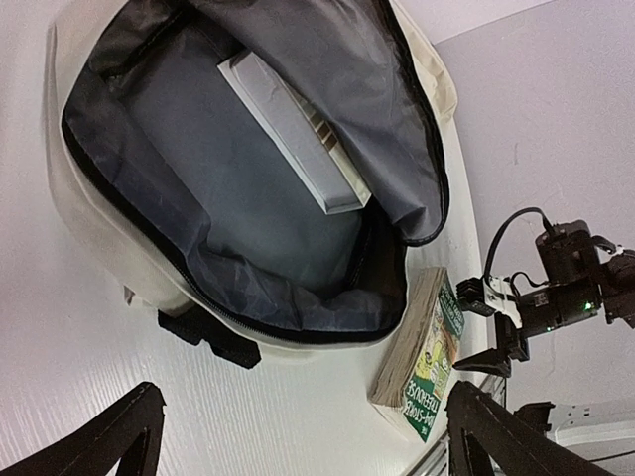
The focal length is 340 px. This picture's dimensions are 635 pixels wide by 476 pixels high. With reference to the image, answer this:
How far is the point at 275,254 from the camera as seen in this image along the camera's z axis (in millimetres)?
244

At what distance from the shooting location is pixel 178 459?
0.583 feet

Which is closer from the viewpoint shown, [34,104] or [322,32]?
[34,104]

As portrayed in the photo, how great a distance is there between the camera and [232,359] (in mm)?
195

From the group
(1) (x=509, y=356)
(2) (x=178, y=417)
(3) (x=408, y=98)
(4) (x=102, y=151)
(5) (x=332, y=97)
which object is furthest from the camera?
(1) (x=509, y=356)

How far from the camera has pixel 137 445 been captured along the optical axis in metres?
0.076

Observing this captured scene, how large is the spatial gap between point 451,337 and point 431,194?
8.95 inches

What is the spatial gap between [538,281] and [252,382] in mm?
605

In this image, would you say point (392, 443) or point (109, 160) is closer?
point (109, 160)

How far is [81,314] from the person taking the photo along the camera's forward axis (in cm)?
15.8

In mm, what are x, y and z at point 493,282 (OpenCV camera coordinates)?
(219, 60, 358)

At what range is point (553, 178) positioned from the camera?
0.539 meters

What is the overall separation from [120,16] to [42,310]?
19.7 centimetres

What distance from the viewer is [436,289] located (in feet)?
1.292

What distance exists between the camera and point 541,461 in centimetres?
4.8

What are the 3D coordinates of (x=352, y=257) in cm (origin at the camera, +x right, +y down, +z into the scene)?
(4.1, 2.4, 31.1)

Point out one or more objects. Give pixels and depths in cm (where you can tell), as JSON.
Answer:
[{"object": "bag", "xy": [84, 198]}, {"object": "box", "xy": [288, 129], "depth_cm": 24.9}]

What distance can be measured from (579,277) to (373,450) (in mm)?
309
